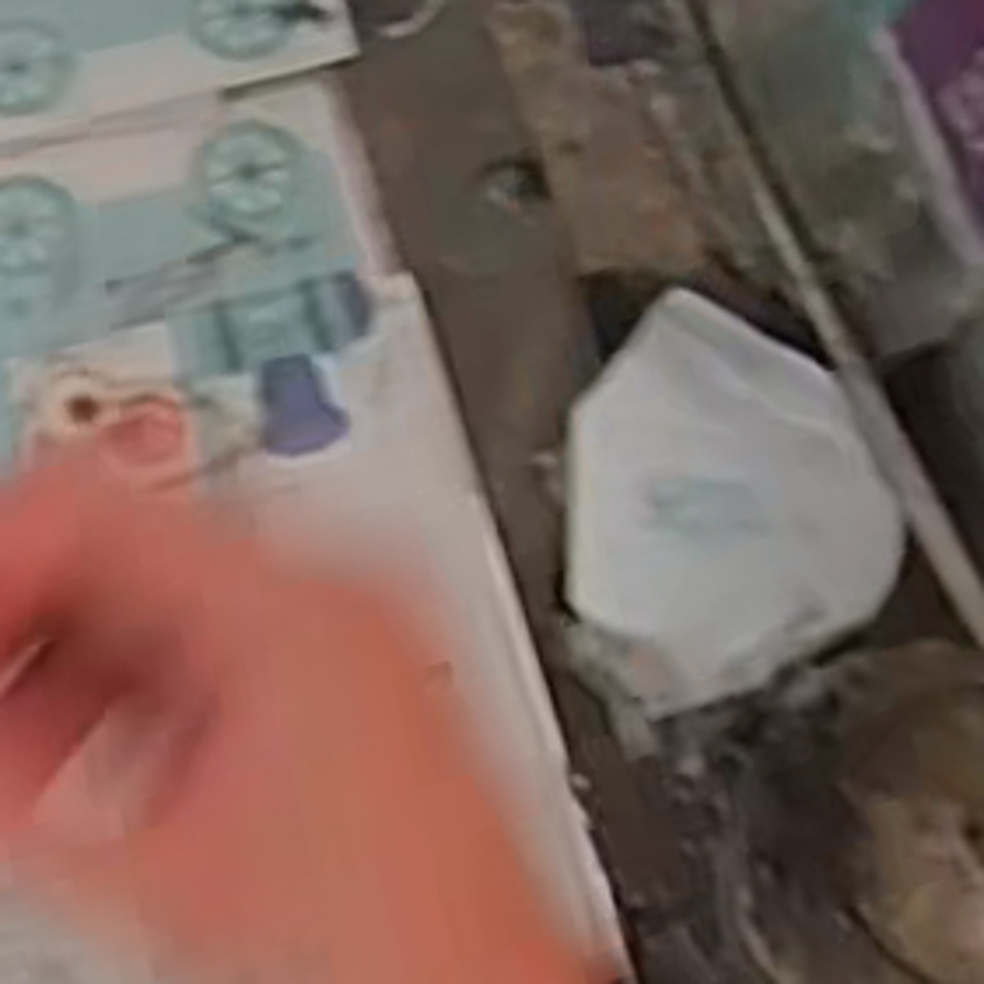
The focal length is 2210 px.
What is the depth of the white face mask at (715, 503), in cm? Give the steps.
Edges: (685, 288), (685, 712)
Real size ≈ 14.2 cm
Apparent size = 712 − 288 = 424 px
Depth = focal length × real size / apparent size = 2210 × 14.2 / 424 = 74.0 cm
